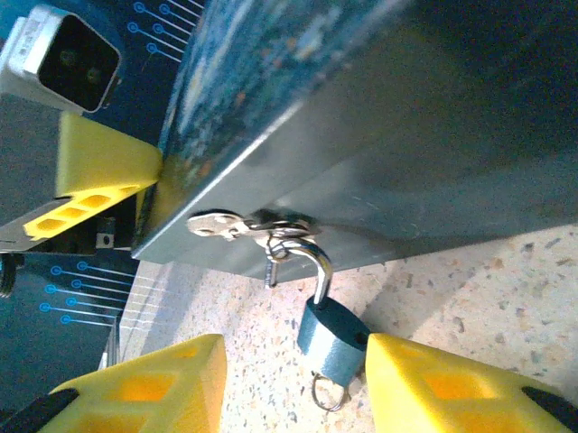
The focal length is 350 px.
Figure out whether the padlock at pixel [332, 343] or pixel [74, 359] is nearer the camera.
padlock at pixel [332, 343]
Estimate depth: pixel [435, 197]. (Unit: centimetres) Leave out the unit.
7
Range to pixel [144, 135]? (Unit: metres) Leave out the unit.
0.68
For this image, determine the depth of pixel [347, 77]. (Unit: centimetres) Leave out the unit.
4
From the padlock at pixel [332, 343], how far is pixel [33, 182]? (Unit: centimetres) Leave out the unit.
12
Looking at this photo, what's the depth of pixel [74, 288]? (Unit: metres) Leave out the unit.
0.67
